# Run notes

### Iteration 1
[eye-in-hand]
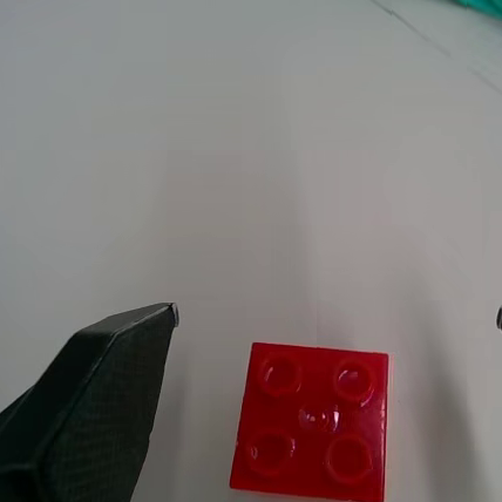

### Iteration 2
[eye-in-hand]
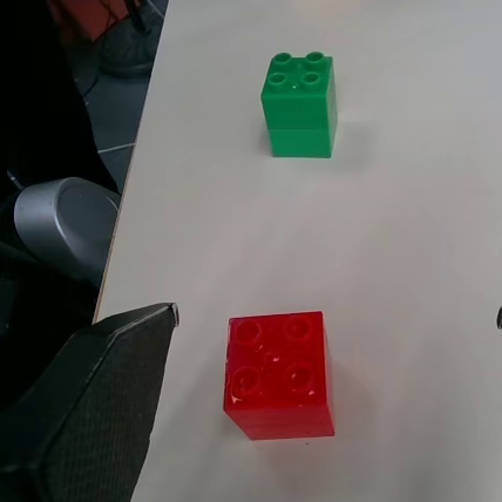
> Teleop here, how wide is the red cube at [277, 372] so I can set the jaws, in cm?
3.0 cm.
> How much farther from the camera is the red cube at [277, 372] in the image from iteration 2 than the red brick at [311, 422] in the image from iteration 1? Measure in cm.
4.2 cm.
